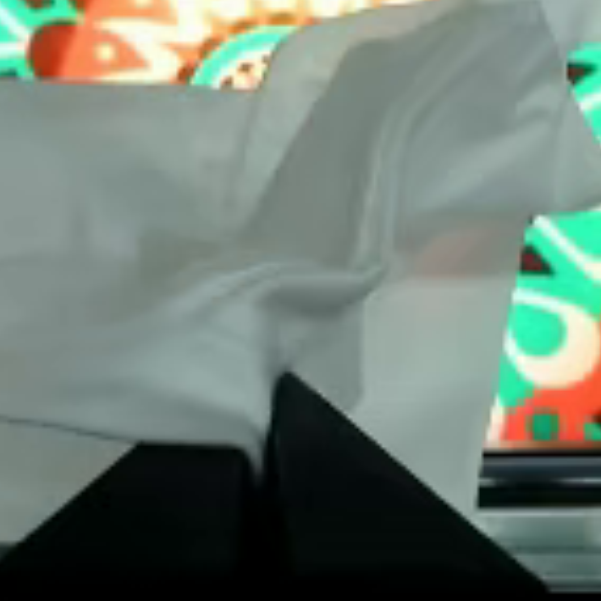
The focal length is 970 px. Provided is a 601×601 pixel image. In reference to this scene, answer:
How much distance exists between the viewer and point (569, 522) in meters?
0.449

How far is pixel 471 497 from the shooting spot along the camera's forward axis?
17.45 inches

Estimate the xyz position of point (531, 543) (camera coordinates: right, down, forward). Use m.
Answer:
(0.105, 0.111, 0.449)

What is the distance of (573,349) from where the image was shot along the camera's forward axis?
437mm

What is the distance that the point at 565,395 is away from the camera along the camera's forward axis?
1.445 feet

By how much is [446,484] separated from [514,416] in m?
0.043

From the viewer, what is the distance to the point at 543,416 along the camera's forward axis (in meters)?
0.441

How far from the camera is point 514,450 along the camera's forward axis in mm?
442

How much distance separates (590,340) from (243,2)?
0.213 m

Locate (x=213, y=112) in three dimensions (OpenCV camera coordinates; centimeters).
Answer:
(-3.6, -7.9, 40.5)

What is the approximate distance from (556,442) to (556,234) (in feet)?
0.308

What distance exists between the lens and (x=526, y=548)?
44.9cm

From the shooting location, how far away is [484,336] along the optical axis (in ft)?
1.398

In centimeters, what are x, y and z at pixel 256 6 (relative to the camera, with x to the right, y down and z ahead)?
(-1.9, -12.7, 41.5)

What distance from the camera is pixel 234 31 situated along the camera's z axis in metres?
0.417
